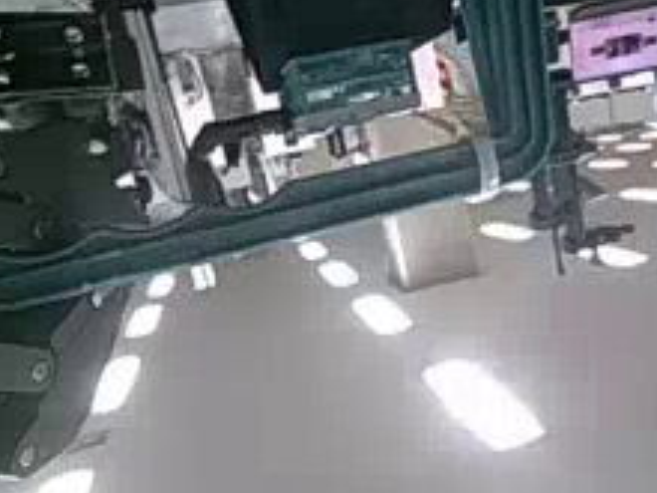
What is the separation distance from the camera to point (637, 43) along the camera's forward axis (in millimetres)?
1991

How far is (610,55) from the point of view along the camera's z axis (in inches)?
79.40

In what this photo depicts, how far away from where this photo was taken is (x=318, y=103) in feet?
7.61

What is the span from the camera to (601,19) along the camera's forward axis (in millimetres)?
1922

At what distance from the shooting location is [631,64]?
6.721 ft
